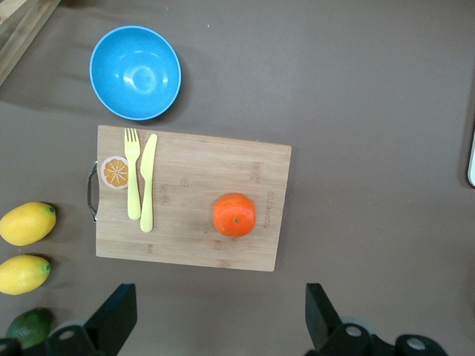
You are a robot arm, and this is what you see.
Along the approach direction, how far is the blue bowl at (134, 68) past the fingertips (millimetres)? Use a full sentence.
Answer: Along the gripper's pointing direction, the blue bowl at (134, 68) lies ahead of the fingertips by 316 mm.
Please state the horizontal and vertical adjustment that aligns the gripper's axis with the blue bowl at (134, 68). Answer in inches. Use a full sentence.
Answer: The in-plane displacement from the gripper axis to the blue bowl at (134, 68) amounts to 6.3 in left and 8.5 in up.
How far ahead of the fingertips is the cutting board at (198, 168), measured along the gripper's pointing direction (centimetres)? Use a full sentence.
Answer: The approach depth from the fingertips to the cutting board at (198, 168) is about 34.0 cm.
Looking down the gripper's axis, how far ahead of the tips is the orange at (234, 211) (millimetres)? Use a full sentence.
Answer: For the fingertips to be even with the orange at (234, 211), the arm must advance 293 mm.
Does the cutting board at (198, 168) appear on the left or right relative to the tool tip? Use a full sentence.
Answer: The cutting board at (198, 168) is positioned to the gripper's left.
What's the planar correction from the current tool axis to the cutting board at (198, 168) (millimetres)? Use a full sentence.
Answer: Aligning the claw with the cutting board at (198, 168) in gripper coordinates takes 62 mm left and 54 mm up.
